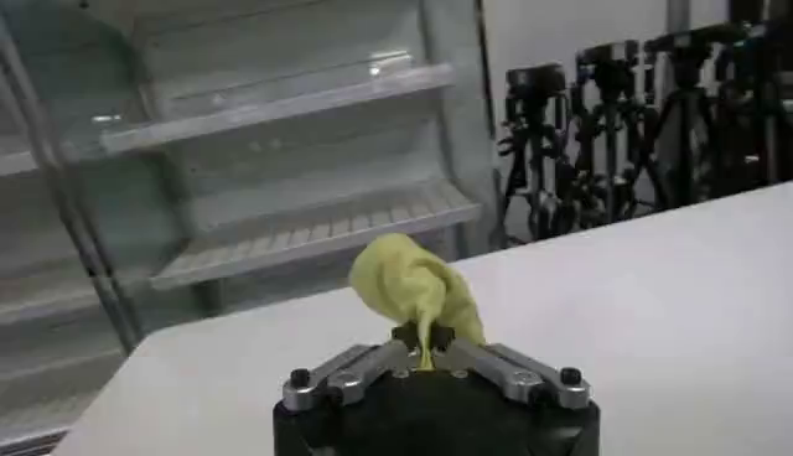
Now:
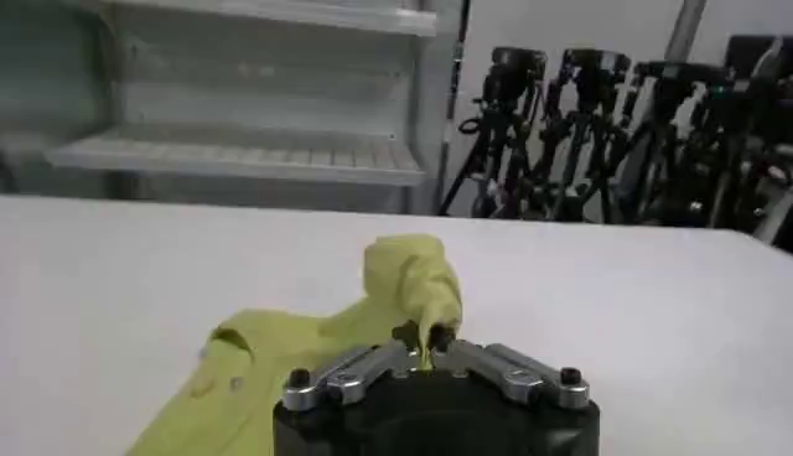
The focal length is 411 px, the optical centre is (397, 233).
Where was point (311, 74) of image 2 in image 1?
[347, 144]
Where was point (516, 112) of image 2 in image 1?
[545, 123]
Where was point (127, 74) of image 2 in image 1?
[191, 193]
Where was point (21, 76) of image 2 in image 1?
[122, 221]
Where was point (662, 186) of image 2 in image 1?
[705, 149]
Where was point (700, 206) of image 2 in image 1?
[756, 156]
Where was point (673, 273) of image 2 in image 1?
[772, 236]
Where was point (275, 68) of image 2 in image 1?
[314, 148]
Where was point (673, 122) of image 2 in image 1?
[699, 85]
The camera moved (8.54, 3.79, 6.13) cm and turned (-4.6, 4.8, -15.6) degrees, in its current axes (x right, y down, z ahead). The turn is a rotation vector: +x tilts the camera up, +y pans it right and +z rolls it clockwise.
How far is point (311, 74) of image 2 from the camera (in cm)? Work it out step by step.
Match in image 1: (347, 144)
Lens distortion: small
Corrected for the turn = (347, 144) rotated by (4.6, -4.8, 15.6) degrees = (342, 93)
Disparity in x = 342 - 311 = 31 px
Pixels from centre = 342 - 397 = -55 px
Depth = (focal length * move right - pixels from centre * move ahead) / disparity = (411 * 8.54 - (-55) * 6.13) / 31 = (3509.94 - (-337.15)) / 31 = 3847.09 / 31 = 124.1 cm
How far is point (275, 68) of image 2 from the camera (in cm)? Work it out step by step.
Match in image 1: (314, 148)
Lens distortion: small
Corrected for the turn = (314, 148) rotated by (4.6, -4.8, 15.6) degrees = (307, 86)
Disparity in x = 307 - 275 = 32 px
Pixels from centre = 307 - 397 = -90 px
Depth = (focal length * move right - pixels from centre * move ahead) / disparity = (411 * 8.54 - (-90) * 6.13) / 32 = (3509.94 - (-551.7)) / 32 = 4061.64 / 32 = 126.9 cm
